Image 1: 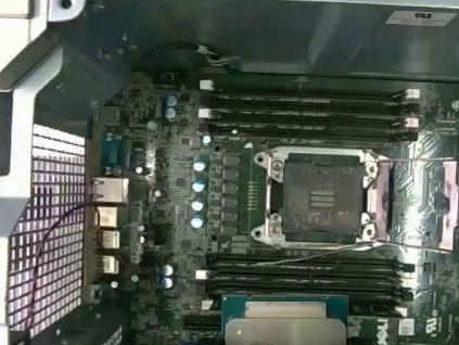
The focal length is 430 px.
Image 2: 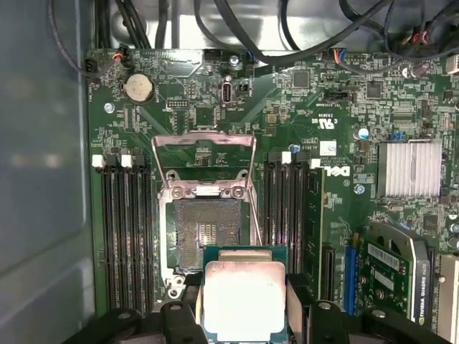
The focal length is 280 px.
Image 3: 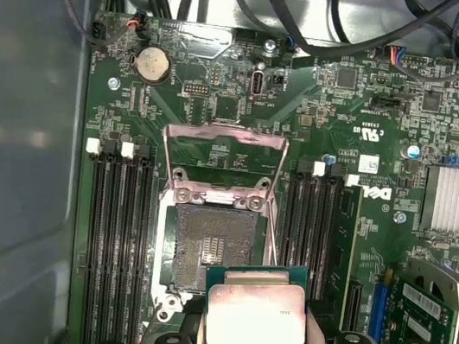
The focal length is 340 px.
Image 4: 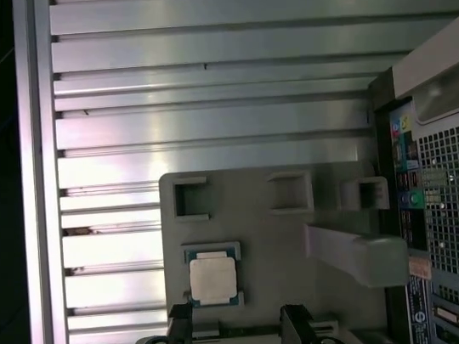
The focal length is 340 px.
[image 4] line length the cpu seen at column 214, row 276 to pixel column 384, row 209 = 18 cm
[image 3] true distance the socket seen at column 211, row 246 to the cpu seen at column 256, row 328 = 9 cm
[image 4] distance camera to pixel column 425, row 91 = 28 cm
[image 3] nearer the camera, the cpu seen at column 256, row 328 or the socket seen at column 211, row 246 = the cpu
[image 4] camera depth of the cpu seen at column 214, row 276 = 31 cm
